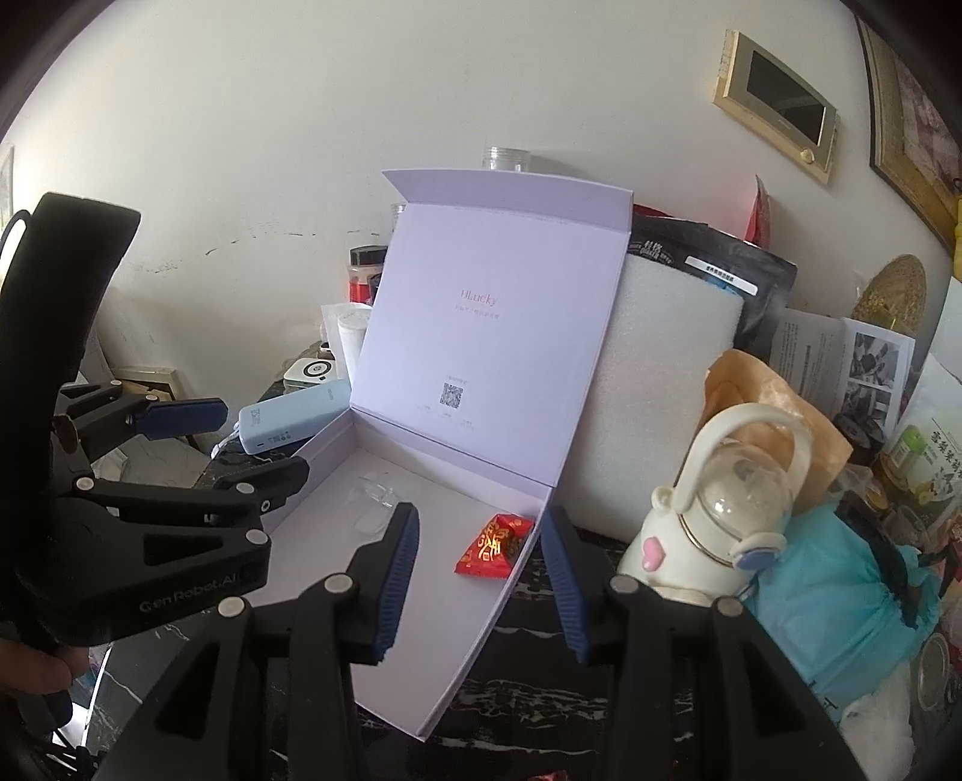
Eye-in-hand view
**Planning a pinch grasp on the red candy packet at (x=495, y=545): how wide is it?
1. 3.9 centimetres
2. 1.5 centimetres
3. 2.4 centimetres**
1.

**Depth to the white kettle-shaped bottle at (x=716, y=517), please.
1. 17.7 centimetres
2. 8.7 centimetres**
1.

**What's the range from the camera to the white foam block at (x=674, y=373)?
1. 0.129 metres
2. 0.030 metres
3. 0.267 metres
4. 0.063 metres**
3.

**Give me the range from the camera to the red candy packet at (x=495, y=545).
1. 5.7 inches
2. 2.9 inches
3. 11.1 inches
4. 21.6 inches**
3.

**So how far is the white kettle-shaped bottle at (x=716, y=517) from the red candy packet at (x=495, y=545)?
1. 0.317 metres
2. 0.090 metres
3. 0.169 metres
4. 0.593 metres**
3.

